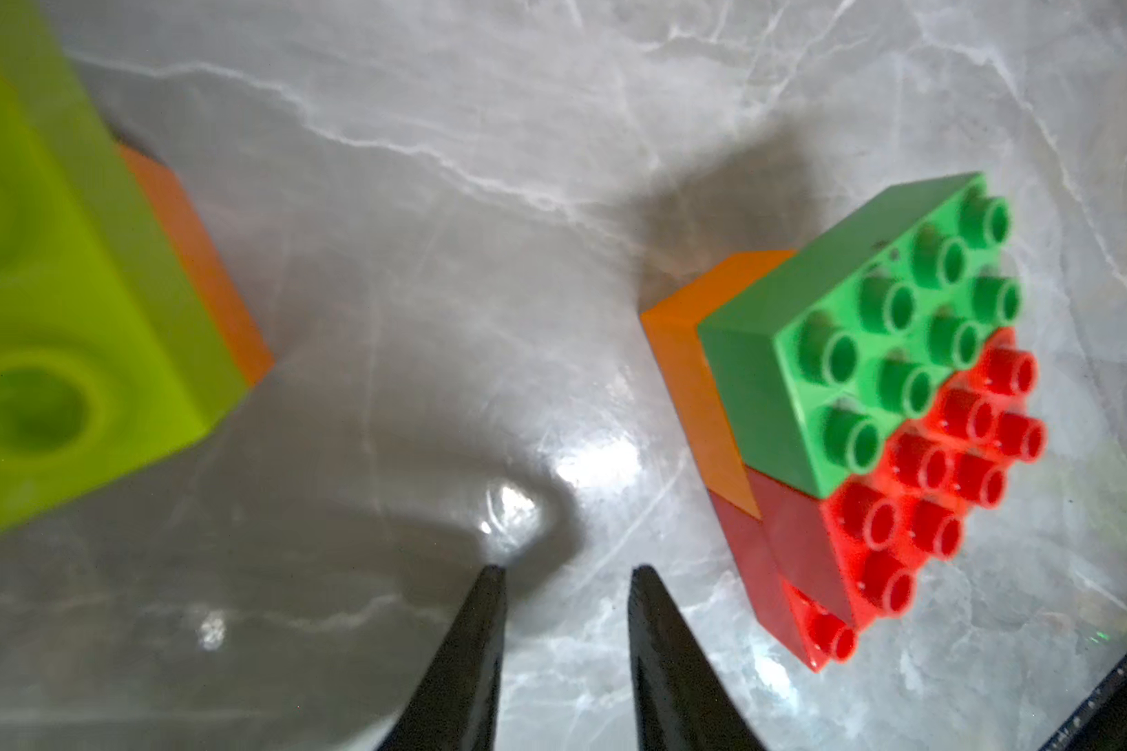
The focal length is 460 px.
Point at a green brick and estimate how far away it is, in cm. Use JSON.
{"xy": [837, 345], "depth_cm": 7.6}
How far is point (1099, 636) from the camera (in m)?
0.24
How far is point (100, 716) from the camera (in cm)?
7.5
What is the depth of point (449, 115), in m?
0.09
